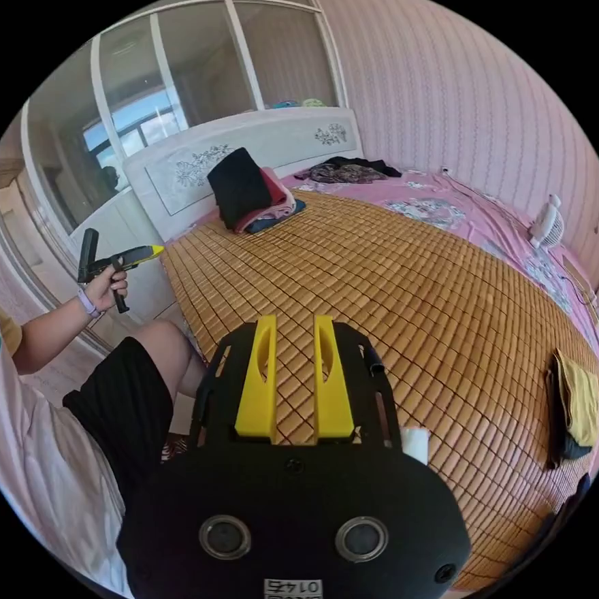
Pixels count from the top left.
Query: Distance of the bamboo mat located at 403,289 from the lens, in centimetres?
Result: Approx. 37.3 cm
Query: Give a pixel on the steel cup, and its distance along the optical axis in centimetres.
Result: Not visible
